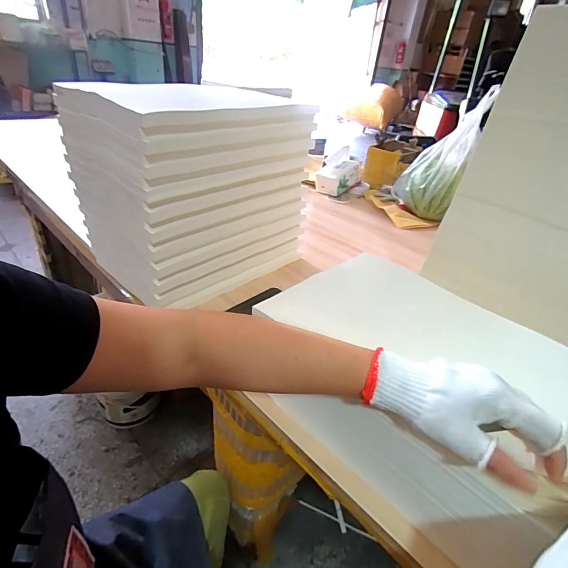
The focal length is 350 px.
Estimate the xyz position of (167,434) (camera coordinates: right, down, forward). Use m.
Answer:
(-0.430, 0.549, 1.293)

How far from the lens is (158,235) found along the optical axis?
0.525 meters

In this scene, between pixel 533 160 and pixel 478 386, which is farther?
pixel 533 160

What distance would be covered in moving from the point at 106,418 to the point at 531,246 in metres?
1.385

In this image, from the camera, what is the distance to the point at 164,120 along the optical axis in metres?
0.444

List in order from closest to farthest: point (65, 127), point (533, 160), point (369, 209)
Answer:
1. point (533, 160)
2. point (65, 127)
3. point (369, 209)

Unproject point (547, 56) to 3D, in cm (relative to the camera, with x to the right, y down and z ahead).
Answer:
(33.6, -29.1, 44.7)

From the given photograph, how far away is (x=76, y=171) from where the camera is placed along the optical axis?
609 mm

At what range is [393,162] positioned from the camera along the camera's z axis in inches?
50.03

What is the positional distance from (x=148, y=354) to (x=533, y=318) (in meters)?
0.594

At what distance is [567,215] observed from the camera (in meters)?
0.503

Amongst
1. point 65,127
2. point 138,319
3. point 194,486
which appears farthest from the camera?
point 194,486

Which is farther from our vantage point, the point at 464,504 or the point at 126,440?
the point at 126,440

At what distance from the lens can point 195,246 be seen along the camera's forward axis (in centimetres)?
59.2

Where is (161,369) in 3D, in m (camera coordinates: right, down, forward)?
(-0.118, 0.082, 0.339)

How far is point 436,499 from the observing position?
1.136ft

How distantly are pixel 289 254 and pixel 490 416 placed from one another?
58.0 cm

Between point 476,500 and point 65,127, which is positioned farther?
point 65,127

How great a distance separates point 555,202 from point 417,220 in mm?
610

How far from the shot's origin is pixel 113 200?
0.558 metres

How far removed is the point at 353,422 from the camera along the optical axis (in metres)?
0.396

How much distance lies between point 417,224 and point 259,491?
2.799 feet

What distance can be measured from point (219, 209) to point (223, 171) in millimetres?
66
